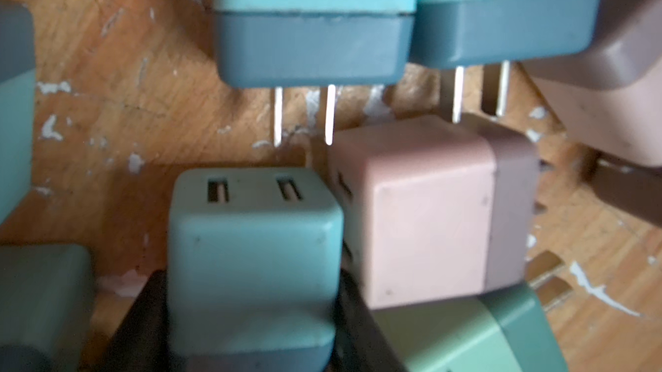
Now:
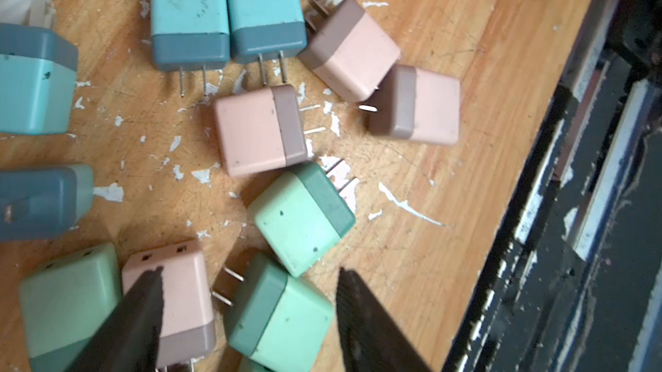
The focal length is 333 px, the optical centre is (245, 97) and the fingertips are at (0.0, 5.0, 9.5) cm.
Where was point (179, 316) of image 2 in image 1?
out of view
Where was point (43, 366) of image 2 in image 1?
out of view
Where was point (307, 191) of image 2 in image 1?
[503, 335]
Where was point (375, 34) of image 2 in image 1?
out of view
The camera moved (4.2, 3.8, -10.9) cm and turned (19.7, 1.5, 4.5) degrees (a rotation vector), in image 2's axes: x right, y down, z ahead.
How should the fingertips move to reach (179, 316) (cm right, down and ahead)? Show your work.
Same point in image 1: out of view, so can't triangulate
Depth by eye ~ 15.9 cm
Right of the camera ~ -3.2 cm
Down from the camera ~ 9.8 cm
Offset = (right, down, depth) - fingertips = (-3.2, 9.8, 15.9) - (0.0, 5.0, 9.5) = (-3.2, 4.8, 6.4) cm
Between the fingers? no
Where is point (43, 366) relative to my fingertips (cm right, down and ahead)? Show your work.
Same point in image 1: out of view, so can't triangulate
Depth by eye ~ 14.8 cm
Right of the camera ~ -9.1 cm
Down from the camera ~ 11.3 cm
Offset = (right, down, depth) - fingertips = (-9.1, 11.3, 14.8) - (0.0, 5.0, 9.5) = (-9.1, 6.3, 5.3) cm
Between the fingers? no
